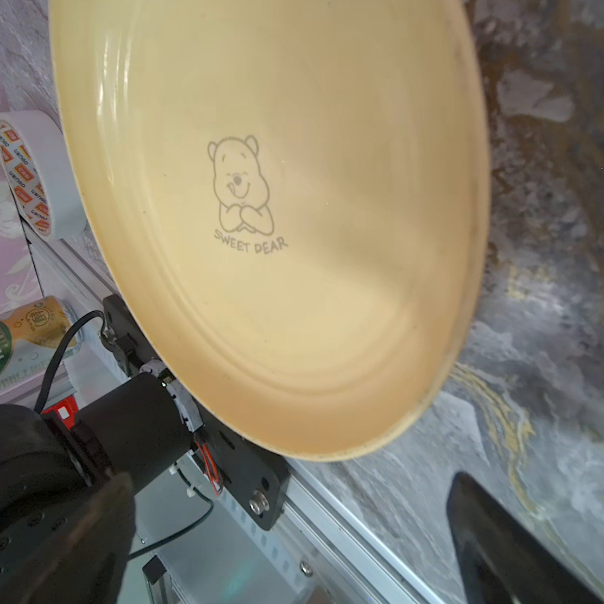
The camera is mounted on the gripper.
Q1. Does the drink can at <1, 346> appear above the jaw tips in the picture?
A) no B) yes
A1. B) yes

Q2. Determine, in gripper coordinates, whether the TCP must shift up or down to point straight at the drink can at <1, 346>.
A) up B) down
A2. B) down

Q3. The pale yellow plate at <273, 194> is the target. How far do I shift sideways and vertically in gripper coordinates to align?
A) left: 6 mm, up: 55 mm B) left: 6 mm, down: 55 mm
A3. A) left: 6 mm, up: 55 mm

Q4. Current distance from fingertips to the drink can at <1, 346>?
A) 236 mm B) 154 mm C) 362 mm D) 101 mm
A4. C) 362 mm

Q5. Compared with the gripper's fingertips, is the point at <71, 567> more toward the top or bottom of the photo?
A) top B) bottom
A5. B) bottom

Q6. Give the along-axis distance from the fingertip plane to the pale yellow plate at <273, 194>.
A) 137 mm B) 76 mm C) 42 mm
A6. B) 76 mm

